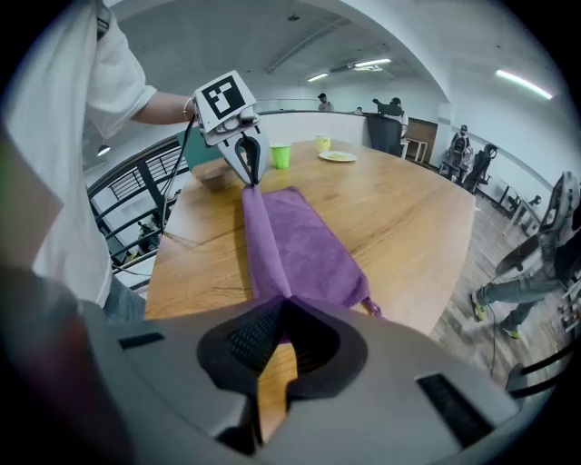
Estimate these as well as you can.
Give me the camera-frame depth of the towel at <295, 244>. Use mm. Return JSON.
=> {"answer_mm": 191}
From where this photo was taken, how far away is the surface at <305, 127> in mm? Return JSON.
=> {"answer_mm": 812}
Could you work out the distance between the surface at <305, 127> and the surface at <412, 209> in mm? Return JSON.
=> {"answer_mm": 892}
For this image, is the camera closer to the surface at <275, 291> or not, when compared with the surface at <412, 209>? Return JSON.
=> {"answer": true}
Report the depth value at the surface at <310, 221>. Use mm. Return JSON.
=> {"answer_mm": 227}
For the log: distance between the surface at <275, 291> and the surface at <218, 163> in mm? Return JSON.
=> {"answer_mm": 715}
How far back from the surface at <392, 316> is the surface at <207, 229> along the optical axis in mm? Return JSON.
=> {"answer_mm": 129}
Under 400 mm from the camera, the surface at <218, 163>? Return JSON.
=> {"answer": false}
